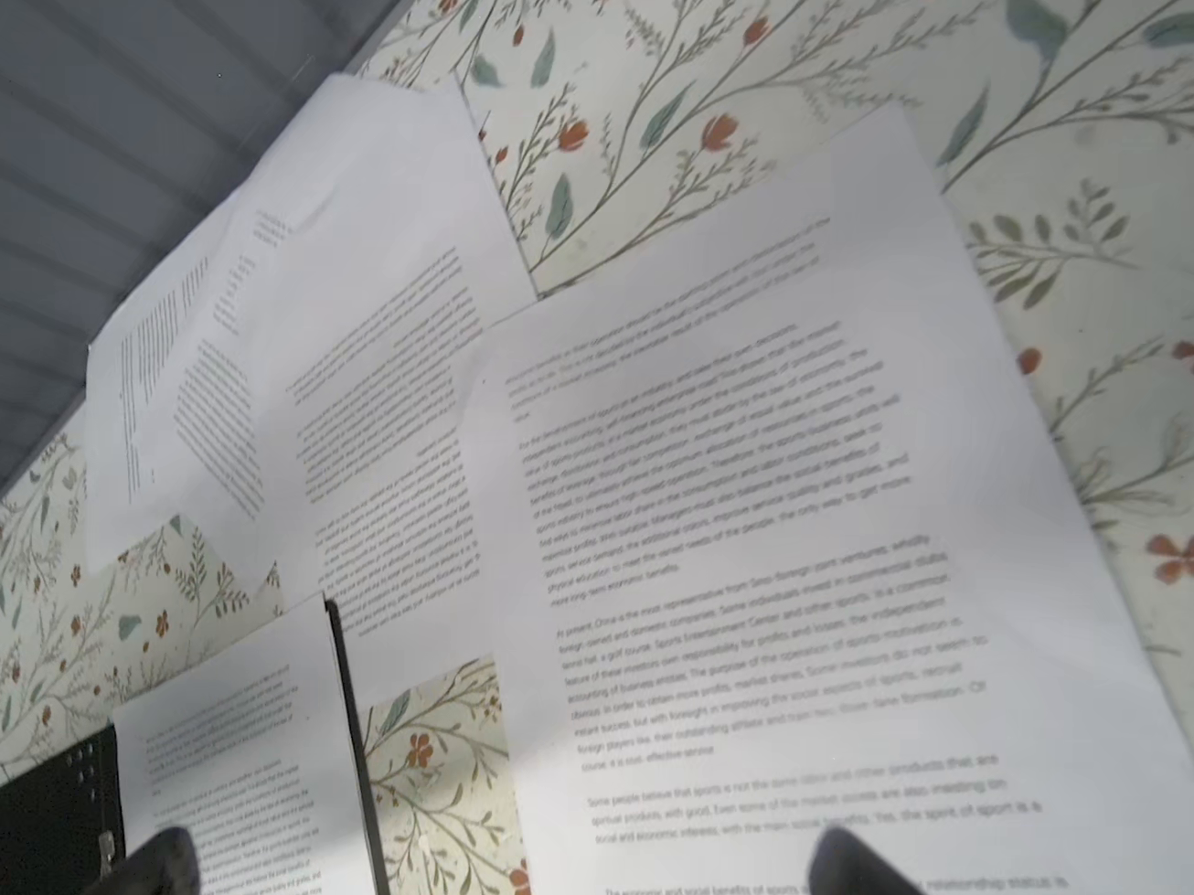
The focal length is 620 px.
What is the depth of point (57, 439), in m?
0.568
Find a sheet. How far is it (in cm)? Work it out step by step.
Location: (808, 612)
Endpoints: (527, 845), (1113, 586)
Span in pixels = √((1113 − 527)² + (845 − 586)²) = 641 px
Actual span ≈ 21.3 cm
Depth = focal length × actual span / span in pixels = 620 × 21.3 / 641 = 20.6 cm
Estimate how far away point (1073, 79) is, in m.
0.197
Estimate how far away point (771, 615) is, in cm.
22.2
